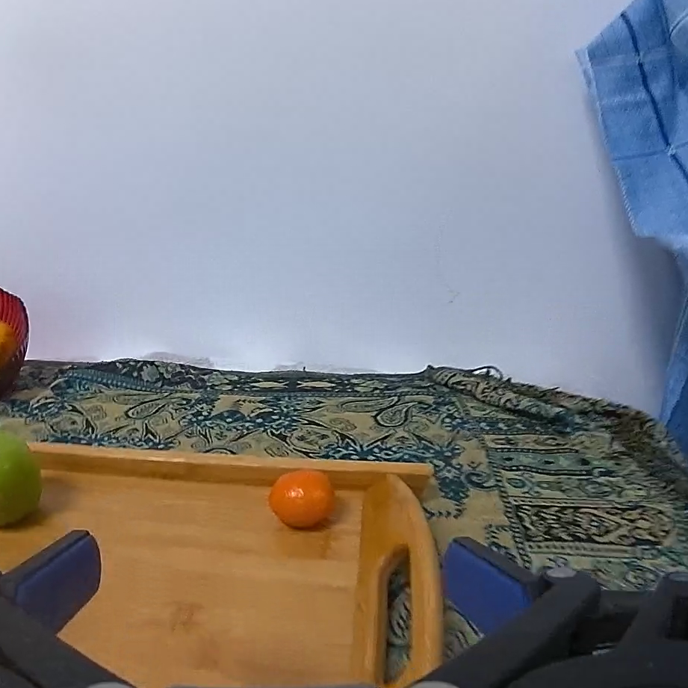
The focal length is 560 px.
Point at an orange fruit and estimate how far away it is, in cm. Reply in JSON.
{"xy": [302, 494], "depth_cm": 31.4}
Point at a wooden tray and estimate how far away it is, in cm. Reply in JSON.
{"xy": [211, 592], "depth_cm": 27.8}
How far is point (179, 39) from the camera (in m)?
0.552
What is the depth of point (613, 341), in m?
0.596
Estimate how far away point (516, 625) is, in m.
0.072
